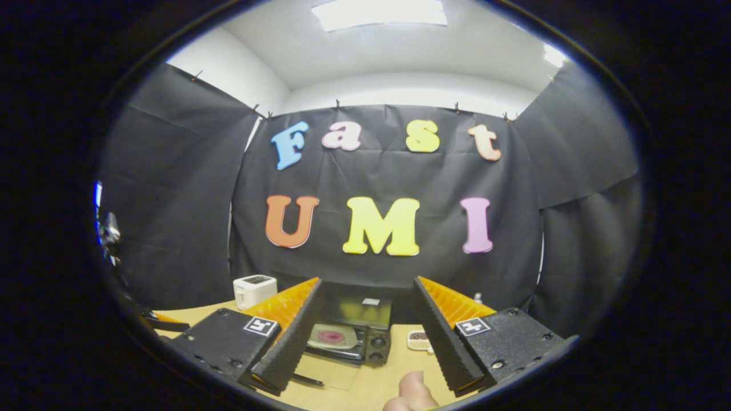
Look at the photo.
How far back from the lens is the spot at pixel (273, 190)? 899 mm
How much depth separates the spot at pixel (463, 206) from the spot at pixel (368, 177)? 128 mm
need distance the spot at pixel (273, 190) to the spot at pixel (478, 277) 1152 mm
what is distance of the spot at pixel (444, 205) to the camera 817 mm
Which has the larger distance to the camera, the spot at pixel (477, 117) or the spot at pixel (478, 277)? the spot at pixel (477, 117)
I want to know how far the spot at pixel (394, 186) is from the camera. 892 mm
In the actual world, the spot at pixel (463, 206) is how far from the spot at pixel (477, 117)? 727 mm
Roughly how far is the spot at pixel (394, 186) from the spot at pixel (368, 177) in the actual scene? 142 mm
